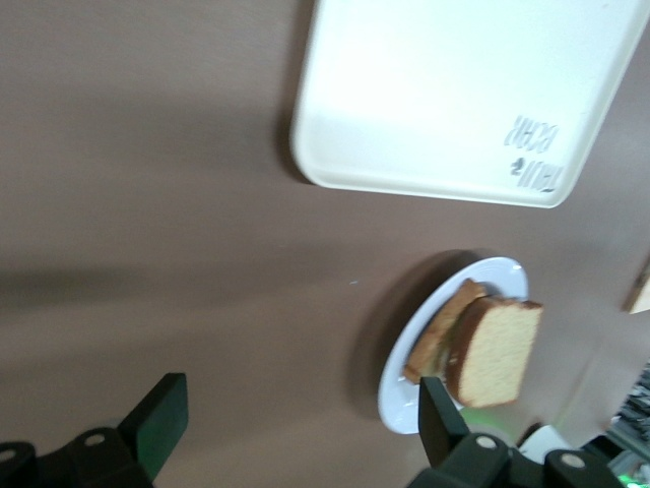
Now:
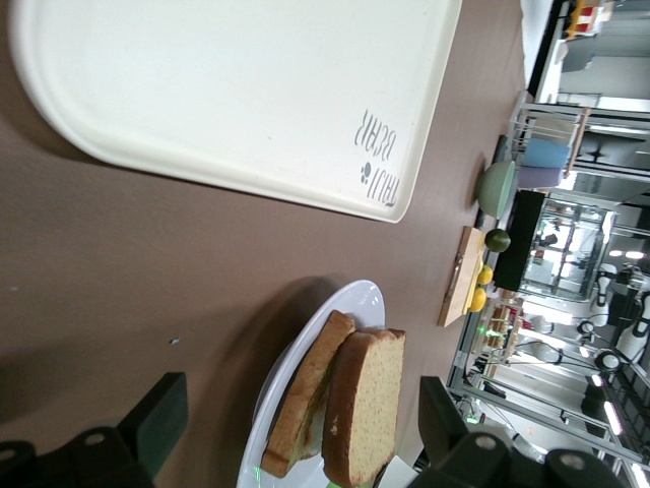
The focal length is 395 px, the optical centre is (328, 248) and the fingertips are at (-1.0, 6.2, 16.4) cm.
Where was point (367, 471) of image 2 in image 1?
[479, 399]
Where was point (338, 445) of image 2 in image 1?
[453, 372]
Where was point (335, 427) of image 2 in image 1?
[454, 360]
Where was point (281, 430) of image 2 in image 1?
[417, 354]
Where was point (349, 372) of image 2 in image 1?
[471, 324]
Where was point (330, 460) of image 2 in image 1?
[449, 381]
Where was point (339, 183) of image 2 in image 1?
[484, 179]
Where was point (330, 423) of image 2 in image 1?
[450, 356]
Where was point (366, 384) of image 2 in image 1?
[483, 336]
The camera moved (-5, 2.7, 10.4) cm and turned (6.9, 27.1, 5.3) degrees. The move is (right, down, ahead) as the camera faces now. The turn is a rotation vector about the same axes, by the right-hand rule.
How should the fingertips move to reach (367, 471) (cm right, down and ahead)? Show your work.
Same point in image 1: (479, 399)
Lens distortion: small
Without the rotation = (479, 399) rotated by (-6.9, -27.1, -5.3) degrees = (303, 438)
Parallax in x = 303 - 367 = -64 px
Pixels from centre = 303 - 328 = -25 px
Depth = (focal length · move right - pixels from centre · move ahead) / parallax = (395 · (-5) - (-25) · 10.4) / (-64) = (-1975 - (-260)) / (-64) = -1715 / (-64) = 26.8 cm
Right of the camera = (x - centre x) · depth / focal length = (367 - 328) · 26.8 / 395 = 2.6 cm
Down from the camera = (y - centre y) · depth / focal length = (471 - 248) · 26.8 / 395 = 15.1 cm
Offset = (right, down, depth) - fingertips = (2.6, 15.1, 26.8) - (-1.0, 6.2, 16.4) = (3.6, 8.9, 10.4) cm
Between the fingers? no
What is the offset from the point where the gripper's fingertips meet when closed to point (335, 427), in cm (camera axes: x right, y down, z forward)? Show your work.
Same point in image 1: (454, 360)
Lens distortion: small
Without the rotation = (454, 360) rotated by (-6.9, -27.1, -5.3) degrees = (276, 405)
Parallax in x = 276 - 335 = -59 px
Pixels from centre = 276 - 328 = -52 px
Depth = (focal length · move right - pixels from centre · move ahead) / parallax = (395 · (-5) - (-52) · 10.4) / (-59) = (-1975 - (-540.8)) / (-59) = -1434.2 / (-59) = 24.3 cm
Right of the camera = (x - centre x) · depth / focal length = (335 - 328) · 24.3 / 395 = 0.4 cm
Down from the camera = (y - centre y) · depth / focal length = (427 - 248) · 24.3 / 395 = 11.0 cm
Offset = (right, down, depth) - fingertips = (0.4, 11.0, 24.3) - (-1.0, 6.2, 16.4) = (1.4, 4.8, 7.9) cm
Between the fingers? no
